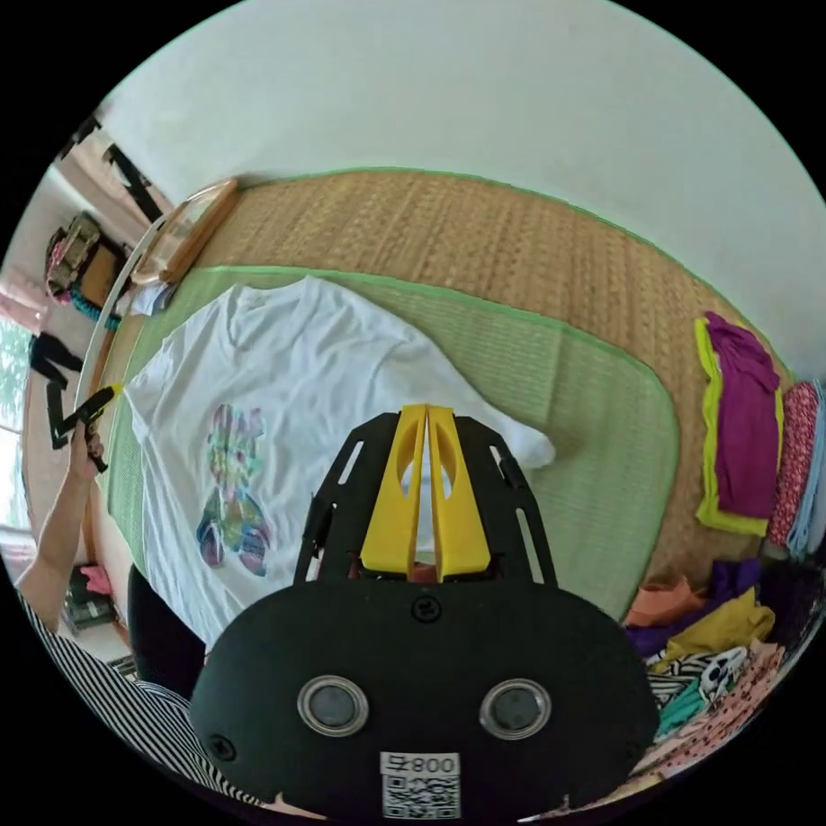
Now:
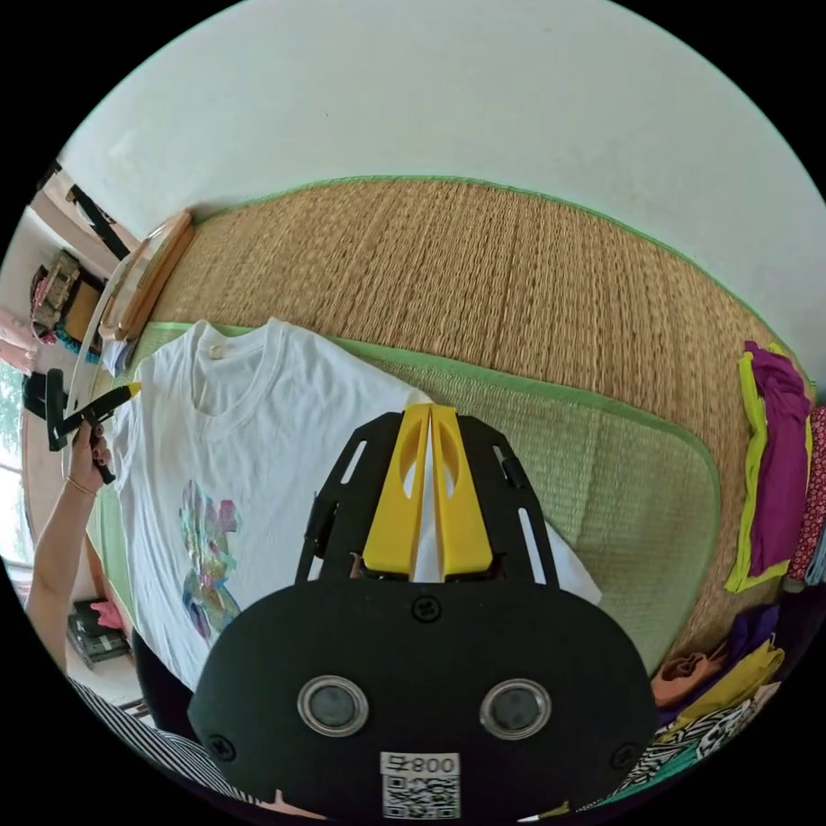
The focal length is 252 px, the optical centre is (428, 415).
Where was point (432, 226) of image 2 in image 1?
[449, 208]
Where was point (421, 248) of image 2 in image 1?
[440, 222]
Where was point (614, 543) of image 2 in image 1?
[577, 429]
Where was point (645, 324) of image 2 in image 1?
[604, 284]
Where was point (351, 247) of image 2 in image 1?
[388, 218]
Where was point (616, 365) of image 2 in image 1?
[576, 306]
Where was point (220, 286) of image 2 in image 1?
[274, 239]
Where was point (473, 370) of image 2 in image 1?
[472, 299]
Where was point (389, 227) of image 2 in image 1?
[417, 206]
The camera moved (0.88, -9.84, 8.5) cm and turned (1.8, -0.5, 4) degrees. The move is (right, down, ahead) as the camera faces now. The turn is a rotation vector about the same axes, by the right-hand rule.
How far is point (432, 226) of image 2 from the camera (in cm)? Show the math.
Same point in image 1: (449, 208)
Lens distortion: too large to triangulate
Depth ≈ 23.6 cm
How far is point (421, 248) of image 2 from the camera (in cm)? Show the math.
Same point in image 1: (440, 222)
Lens distortion: too large to triangulate
Depth ≈ 23.2 cm
